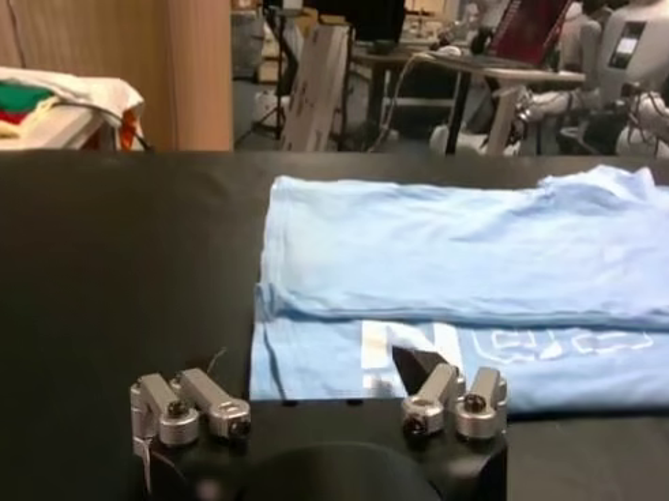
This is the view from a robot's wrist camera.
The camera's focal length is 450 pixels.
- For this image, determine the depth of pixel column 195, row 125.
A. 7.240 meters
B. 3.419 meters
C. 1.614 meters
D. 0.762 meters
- C
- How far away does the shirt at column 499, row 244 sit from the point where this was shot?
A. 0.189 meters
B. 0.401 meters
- B
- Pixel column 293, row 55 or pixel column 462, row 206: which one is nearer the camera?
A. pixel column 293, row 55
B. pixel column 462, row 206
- B
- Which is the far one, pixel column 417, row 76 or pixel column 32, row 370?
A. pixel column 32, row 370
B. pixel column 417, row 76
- B
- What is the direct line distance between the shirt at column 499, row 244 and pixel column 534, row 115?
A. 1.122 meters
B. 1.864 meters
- B
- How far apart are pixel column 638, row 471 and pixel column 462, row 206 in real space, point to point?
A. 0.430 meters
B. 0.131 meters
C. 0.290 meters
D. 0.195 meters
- C
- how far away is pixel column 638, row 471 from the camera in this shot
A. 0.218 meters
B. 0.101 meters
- A
